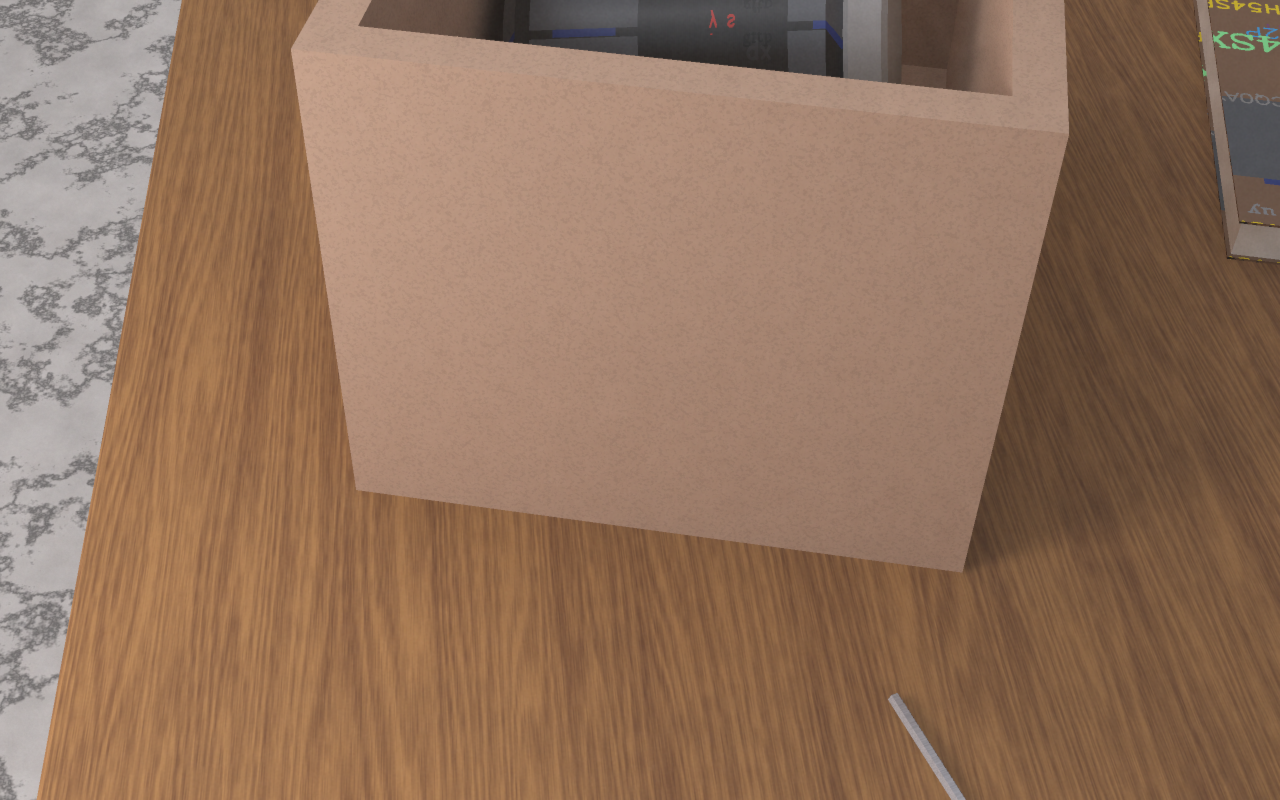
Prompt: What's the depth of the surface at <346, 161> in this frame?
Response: Approximately 45.5 cm

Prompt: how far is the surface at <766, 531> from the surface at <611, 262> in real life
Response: Approximately 11.6 cm

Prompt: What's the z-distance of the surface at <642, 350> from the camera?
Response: Approximately 48.6 cm

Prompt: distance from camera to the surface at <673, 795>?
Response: Approximately 47.0 cm

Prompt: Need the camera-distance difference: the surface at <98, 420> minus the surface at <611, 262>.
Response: Approximately 96.8 cm

